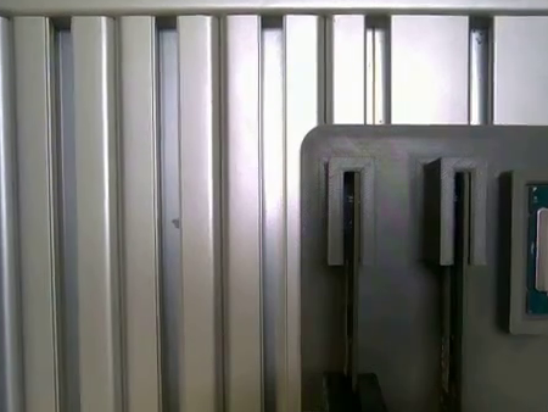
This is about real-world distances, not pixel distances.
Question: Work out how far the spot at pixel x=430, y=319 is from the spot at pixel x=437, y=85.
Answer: Around 3.5 in.

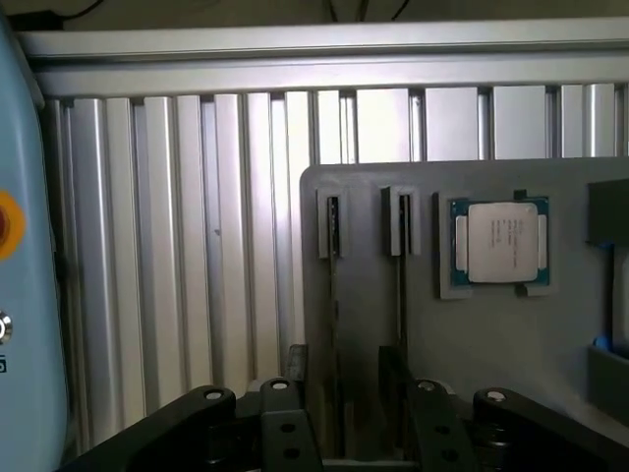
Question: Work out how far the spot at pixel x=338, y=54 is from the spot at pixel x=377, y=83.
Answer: Around 1.1 in.

